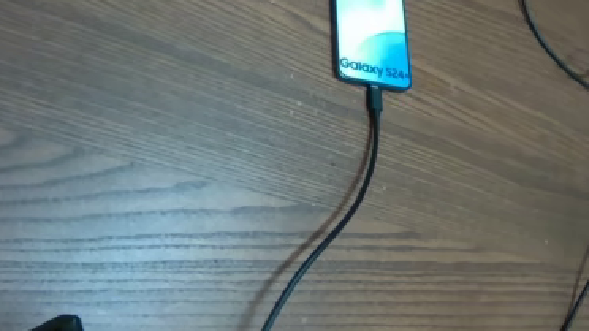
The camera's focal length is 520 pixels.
Question: how far away is the surface at (414, 173) from the camera in this shot
In cm, please. Return JSON.
Answer: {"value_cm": 43.7}

Question: how far away is the surface at (534, 37) from the camera in this shot
In cm, please. Return JSON.
Answer: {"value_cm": 56.5}

Question: how far away is the surface at (8, 303) from the camera in this shot
In cm, please. Return JSON.
Answer: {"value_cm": 29.1}

Question: how far away is the surface at (5, 8) from the camera in this shot
In cm, please. Return JSON.
Answer: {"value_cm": 33.0}

Question: how far away is the surface at (466, 154) from the camera in this shot
In cm, please. Return JSON.
Answer: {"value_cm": 47.1}

Question: how far away is the surface at (197, 244) from the camera in this shot
In cm, please. Return JSON.
Answer: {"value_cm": 34.3}

